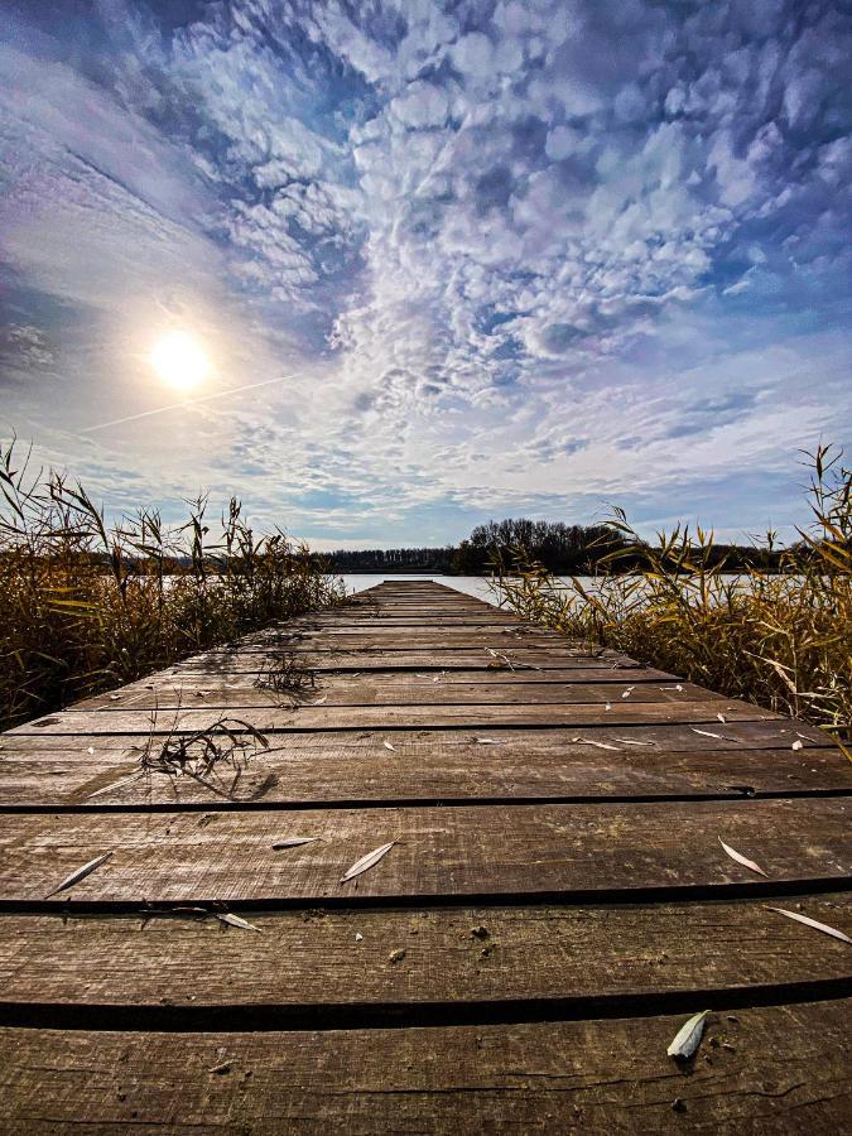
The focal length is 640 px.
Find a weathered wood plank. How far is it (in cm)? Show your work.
Pixel: (395, 720)
Endpoints: (10, 732), (780, 720)
Span in pixels = √((780 − 10)² + (732 − 720)²) = 770 px
Real span ≈ 148.0 cm
Distance = focal length × real span ÷ span in pixels = 640 × 148.0 ÷ 770 = 123.0 cm
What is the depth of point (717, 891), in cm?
69.4
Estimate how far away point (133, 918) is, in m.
0.663
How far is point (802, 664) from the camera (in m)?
1.603
